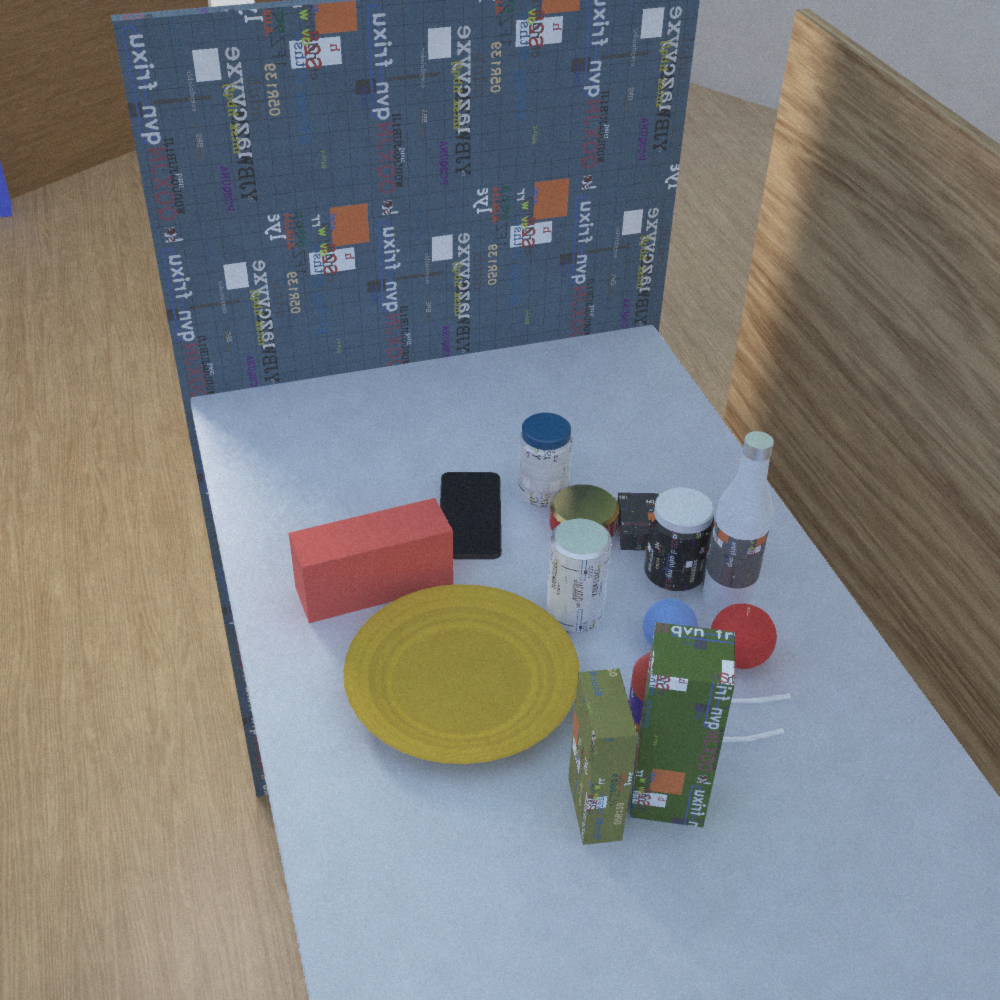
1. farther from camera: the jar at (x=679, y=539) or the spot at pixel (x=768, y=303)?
The spot at pixel (x=768, y=303).
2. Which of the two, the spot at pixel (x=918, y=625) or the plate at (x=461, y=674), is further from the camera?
The spot at pixel (x=918, y=625) is deeper.
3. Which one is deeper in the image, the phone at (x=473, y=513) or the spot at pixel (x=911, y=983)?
It's the phone at (x=473, y=513).
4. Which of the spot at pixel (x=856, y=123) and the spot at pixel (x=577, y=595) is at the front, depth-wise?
Pretty sure it's the spot at pixel (x=577, y=595).
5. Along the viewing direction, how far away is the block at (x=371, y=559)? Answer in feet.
4.5 ft from the camera.
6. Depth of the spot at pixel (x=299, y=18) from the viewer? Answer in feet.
Looks like 4.7 ft.
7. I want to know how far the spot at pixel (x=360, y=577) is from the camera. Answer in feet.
4.5 ft.
